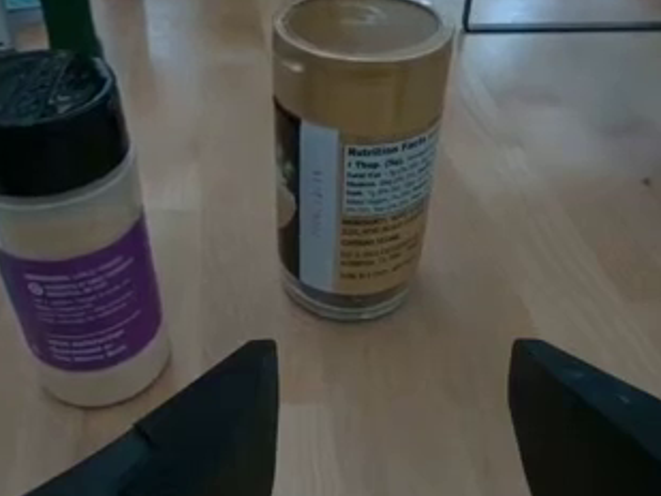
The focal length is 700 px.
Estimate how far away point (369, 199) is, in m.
0.237
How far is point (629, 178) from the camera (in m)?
0.361
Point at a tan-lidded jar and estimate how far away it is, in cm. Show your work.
Pixel: (358, 41)
Edge pixels: (277, 155), (435, 155)
Apparent size = 435 − 277 = 158 px
True size ≈ 5.4 cm
Depth = focal length × true size ÷ apparent size = 700 × 5.4 ÷ 158 = 23.9 cm
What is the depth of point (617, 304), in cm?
28.8
